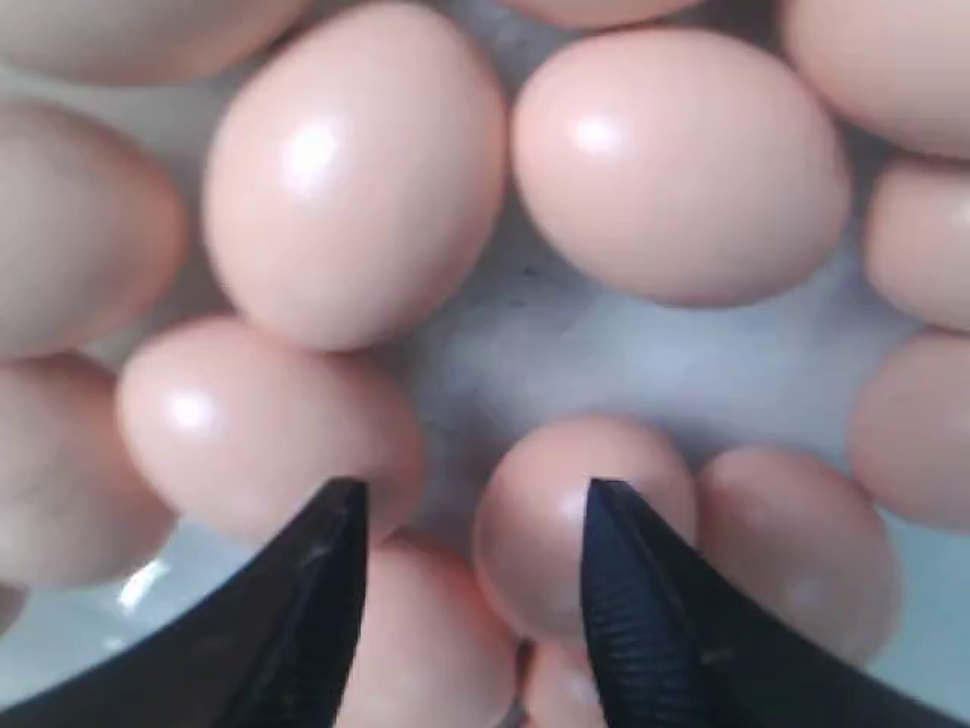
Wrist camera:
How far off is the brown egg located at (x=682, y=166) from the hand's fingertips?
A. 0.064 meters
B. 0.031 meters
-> A
